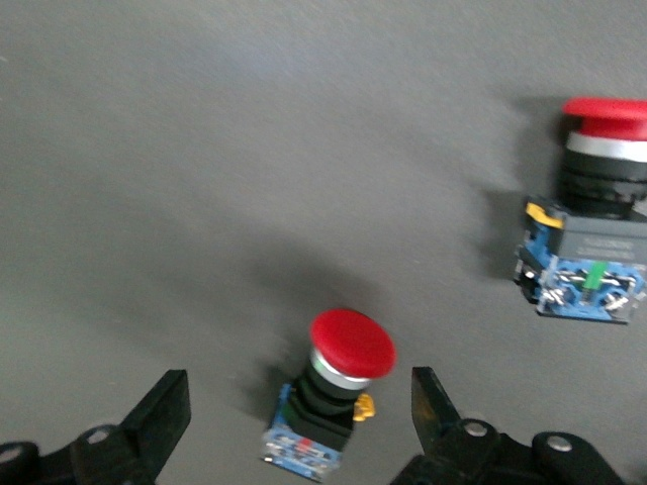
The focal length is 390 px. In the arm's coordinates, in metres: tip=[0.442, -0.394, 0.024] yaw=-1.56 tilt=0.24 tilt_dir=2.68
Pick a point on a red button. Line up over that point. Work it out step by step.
Red button: pixel (334, 394)
Going straight down, the gripper lands at: (305, 380)
Offset right in the image ≈ 0.012 m
Offset up in the image ≈ -0.004 m
Image right, in the arm's axes = (cos(yaw), sin(yaw)) = (cos(-1.56), sin(-1.56)) = (0.011, -1.000)
Image up, in the arm's axes = (-sin(yaw), cos(yaw)) = (1.000, 0.011)
Move = offset right · image right + offset up · image up = 0.012 · (0.011, -1.000) + (-0.004) · (1.000, 0.011) = (-0.004, -0.012) m
New position = tip + move = (0.442, -0.394) + (-0.004, -0.012) = (0.438, -0.406) m
Distance to move = √((-0.004)² + (-0.012)²) = 0.013 m
Lined up already (within 0.02 m)? 0.013 < 0.02, so yes
